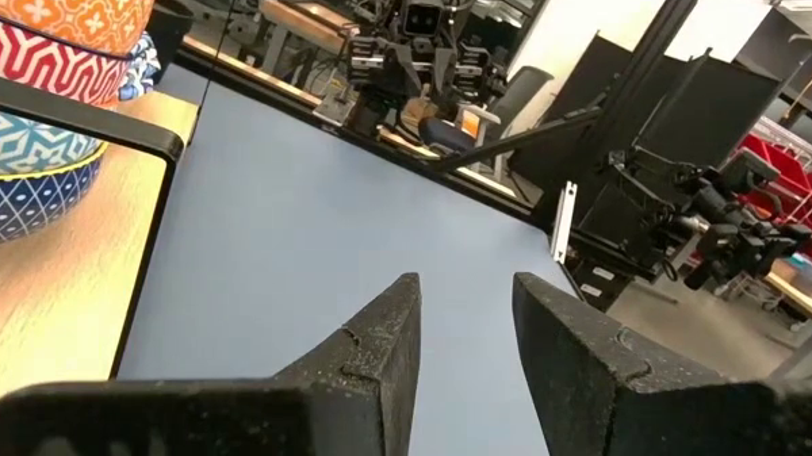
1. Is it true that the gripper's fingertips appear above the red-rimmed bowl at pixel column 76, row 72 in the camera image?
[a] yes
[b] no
[b] no
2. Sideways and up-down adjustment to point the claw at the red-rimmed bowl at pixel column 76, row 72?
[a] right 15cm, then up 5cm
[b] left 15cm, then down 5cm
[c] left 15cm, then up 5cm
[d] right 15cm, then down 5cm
[c] left 15cm, then up 5cm
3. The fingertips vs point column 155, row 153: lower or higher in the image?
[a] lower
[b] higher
[a] lower
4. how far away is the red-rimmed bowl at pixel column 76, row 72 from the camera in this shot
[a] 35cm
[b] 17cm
[b] 17cm
